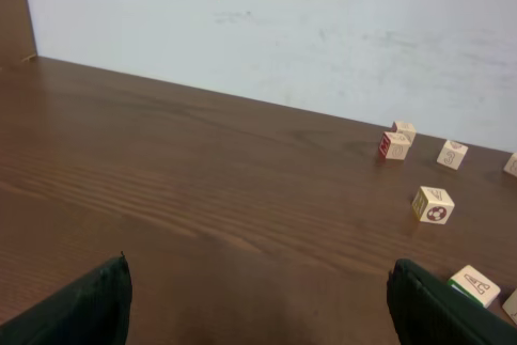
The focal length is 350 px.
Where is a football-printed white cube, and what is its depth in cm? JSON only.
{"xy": [394, 145], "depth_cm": 49.1}
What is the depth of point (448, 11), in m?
0.494
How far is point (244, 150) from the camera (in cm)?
47.8
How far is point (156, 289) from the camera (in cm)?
27.8
